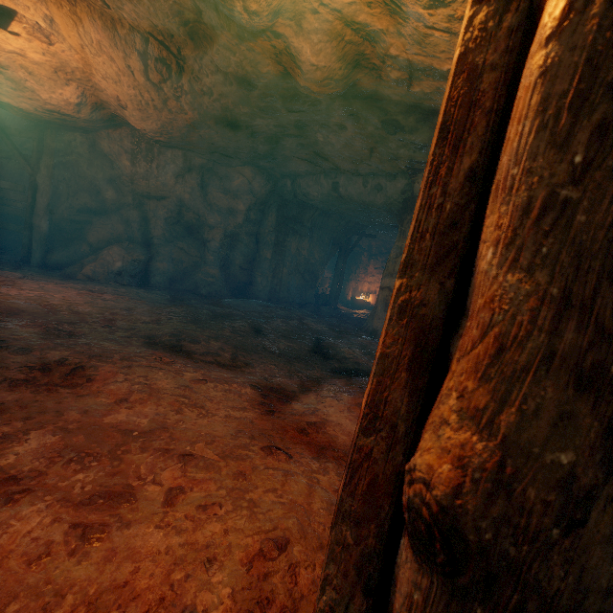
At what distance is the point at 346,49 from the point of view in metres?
4.37

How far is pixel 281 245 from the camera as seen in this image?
13.3 meters

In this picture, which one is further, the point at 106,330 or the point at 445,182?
the point at 106,330

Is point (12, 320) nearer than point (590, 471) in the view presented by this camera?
No

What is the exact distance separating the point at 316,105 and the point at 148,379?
614 cm

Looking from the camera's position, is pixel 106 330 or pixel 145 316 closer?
pixel 106 330

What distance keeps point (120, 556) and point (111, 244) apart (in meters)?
12.0

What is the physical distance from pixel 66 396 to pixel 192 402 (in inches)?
45.2

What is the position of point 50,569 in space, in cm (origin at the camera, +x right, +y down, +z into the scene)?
(-125, 128, 149)

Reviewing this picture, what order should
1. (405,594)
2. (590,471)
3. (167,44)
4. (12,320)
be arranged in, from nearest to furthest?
(590,471), (405,594), (12,320), (167,44)

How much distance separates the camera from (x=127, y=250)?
10.4m

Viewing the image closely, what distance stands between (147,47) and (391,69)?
457 centimetres

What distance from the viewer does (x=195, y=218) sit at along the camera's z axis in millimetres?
11984

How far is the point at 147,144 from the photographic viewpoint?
964cm

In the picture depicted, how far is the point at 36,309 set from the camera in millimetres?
5426

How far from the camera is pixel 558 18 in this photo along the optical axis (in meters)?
0.50

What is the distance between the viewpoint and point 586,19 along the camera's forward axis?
469 mm

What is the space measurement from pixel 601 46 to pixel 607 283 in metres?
0.35

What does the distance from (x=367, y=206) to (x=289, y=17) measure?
7.93m

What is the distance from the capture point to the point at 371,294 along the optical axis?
19953mm

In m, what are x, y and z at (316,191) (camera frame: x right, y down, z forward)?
(0.38, -4.42, 11.73)

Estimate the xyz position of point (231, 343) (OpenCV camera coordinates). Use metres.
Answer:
(-1.37, 0.67, 5.57)

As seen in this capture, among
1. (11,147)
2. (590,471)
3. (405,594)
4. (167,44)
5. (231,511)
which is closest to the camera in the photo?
(590,471)
